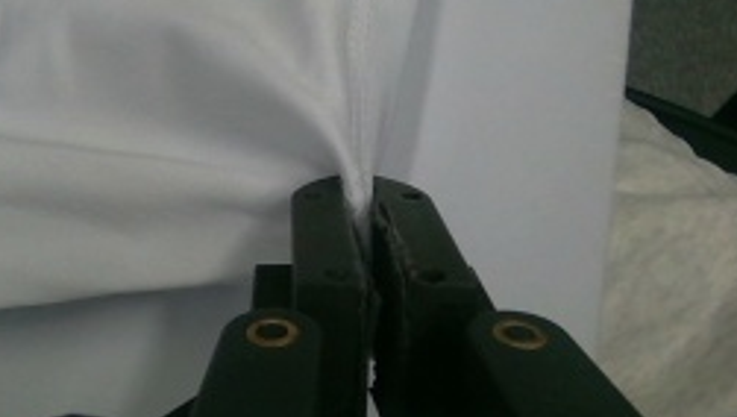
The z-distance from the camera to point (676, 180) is 25 centimeters.
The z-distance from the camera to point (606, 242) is 14 centimeters.
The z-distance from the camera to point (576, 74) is 15 centimeters.
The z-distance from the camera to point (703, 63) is 107 centimeters.
